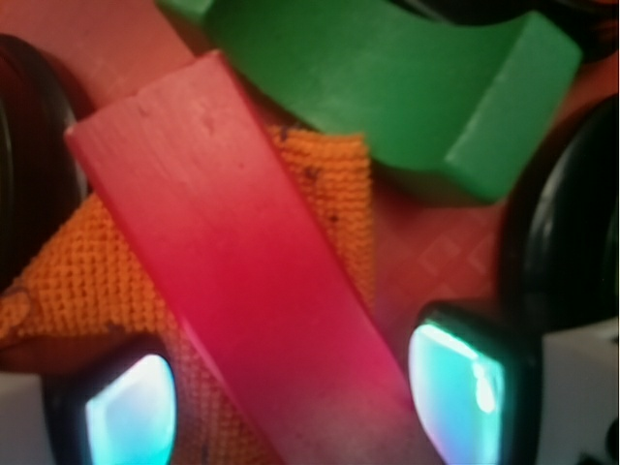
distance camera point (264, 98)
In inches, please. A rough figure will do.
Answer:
2 in.
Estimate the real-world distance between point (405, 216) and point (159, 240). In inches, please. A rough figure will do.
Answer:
2 in.
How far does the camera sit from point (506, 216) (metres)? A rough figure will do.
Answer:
0.07 m.
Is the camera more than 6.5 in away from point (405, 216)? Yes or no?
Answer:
No.
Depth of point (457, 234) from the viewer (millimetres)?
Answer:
73 mm.
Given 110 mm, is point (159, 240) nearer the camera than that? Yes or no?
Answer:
Yes.
